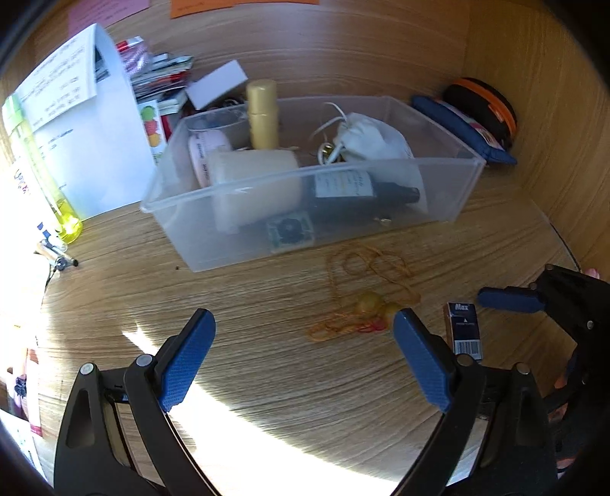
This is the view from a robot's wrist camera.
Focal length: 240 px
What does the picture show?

It shows a gripper with blue pads in front of a wooden surface that holds a clear bin of assorted items, some orange string and a small dark box.

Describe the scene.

A clear plastic bin holding assorted items, including a white cylindrical object and a dark labelled item, sits on a wooden surface. In front of it are a tangle of orange string with round beads and a small dark box with a barcode, while papers and pouches sit behind and beside the bin. Black gripper fingers with blue pads reach in from the bottom, and bright sunlight falls across the wood.

Find the distance between the point located at (366, 191) and the camera. Use metres.

The camera is 0.149 m from the point located at (366, 191).

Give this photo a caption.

A blue-padded gripper faces a clear bin of odds and ends on a sunlit wooden surface.

Please give distance of pixel (142, 391) from the point located at (366, 191). Use metres.

Around 0.158 m, point to point.

